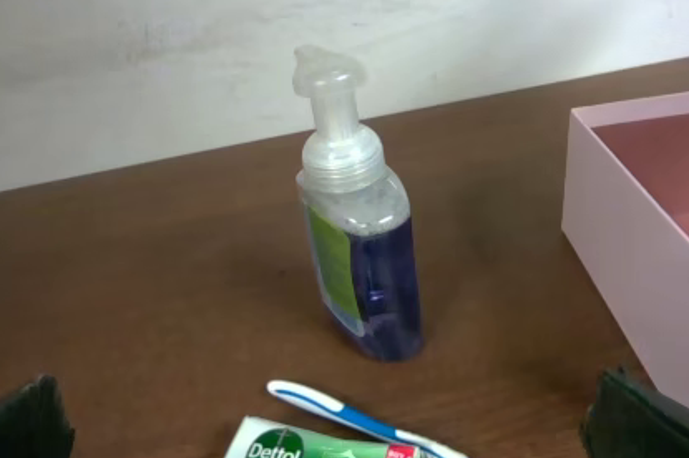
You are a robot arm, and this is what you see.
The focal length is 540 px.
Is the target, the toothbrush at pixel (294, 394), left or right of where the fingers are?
left

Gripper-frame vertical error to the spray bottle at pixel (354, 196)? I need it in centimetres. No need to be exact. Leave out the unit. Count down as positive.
4

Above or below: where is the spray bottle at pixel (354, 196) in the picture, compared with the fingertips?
above

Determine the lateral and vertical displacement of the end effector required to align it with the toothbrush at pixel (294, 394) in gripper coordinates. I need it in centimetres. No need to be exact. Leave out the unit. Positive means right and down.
-2, 15

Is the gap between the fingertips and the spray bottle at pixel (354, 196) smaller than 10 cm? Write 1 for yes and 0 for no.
0

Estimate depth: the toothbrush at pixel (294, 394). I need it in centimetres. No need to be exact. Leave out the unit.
30

